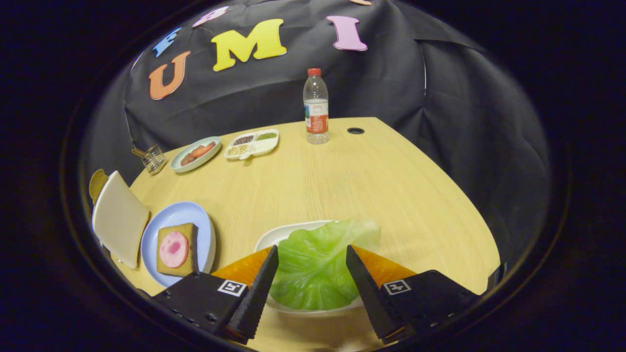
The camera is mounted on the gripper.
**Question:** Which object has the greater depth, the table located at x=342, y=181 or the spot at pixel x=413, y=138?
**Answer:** The spot at pixel x=413, y=138 is the farther one.

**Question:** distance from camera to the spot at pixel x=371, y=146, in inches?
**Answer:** I'd say 16.0 in.

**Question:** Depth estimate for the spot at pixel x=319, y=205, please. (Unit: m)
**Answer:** That's 0.258 m.

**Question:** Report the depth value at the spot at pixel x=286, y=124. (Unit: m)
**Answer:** 0.585 m.

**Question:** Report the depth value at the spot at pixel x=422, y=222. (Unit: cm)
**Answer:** Estimated at 20.2 cm.

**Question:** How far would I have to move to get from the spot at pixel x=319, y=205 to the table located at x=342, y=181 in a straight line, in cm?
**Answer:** Straight line: 7.9 cm.

